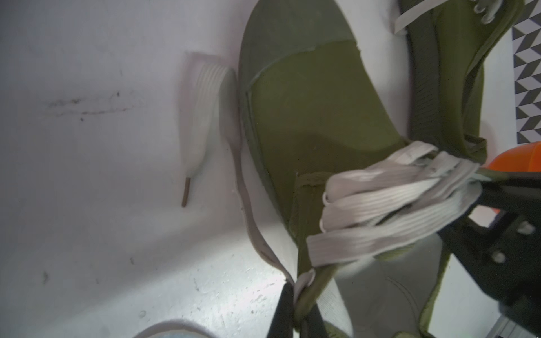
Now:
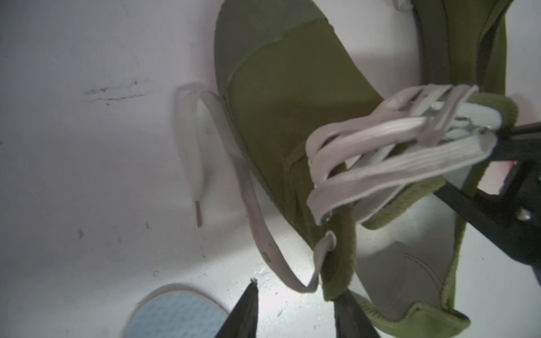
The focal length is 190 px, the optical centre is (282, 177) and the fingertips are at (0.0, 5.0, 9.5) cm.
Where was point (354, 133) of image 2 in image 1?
[376, 191]
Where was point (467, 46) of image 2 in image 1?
[455, 84]
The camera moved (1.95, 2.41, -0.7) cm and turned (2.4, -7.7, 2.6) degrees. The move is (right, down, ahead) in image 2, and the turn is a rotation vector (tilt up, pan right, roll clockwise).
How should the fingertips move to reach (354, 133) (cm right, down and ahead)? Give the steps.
Match in image 1: (376, 191)
Lens distortion: small
Without the rotation = (376, 191) rotated by (-2.4, 7.7, -2.6) degrees = (411, 195)
Parallax in y = 195 − 133 = 62 px
Pixels from centre = 195 − 177 = 18 px
Depth = (focal length × move down − pixels from centre × move ahead) ÷ parallax = (190 × 2.41 − 18 × (-0.7)) ÷ 62 = (457.9 − (-12.6)) ÷ 62 = 470.5 ÷ 62 = 7.6 cm
Right of the camera = (x − centre x) × depth ÷ focal length = (354 − 282) × 7.6 ÷ 190 = 2.9 cm
Down from the camera = (y − centre y) × depth ÷ focal length = (133 − 177) × 7.6 ÷ 190 = -1.8 cm
Offset = (right, down, depth) − fingertips = (2.9, -1.8, 7.6) − (0.0, 5.0, 9.5) = (2.9, -6.8, -1.9) cm
Would the fingertips close on that exact spot? no
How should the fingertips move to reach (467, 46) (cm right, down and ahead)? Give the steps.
Match in image 1: (455, 84)
Lens distortion: small
Without the rotation = (455, 84) rotated by (-2.4, 7.7, -2.6) degrees = (499, 72)
Parallax in x = 499 − 467 = 32 px
Pixels from centre = 499 − 282 = 217 px
Depth = (focal length × move right − pixels from centre × move ahead) ÷ parallax = (190 × 1.95 − 217 × (-0.7)) ÷ 32 = (370.5 − (-151.9)) ÷ 32 = 522.4 ÷ 32 = 16.3 cm
Right of the camera ≈ 15.9 cm
Down from the camera ≈ -10.6 cm
Offset = (right, down, depth) − fingertips = (15.9, -10.6, 16.3) − (0.0, 5.0, 9.5) = (15.9, -15.6, 6.8) cm
Would the fingertips close on that exact spot? no
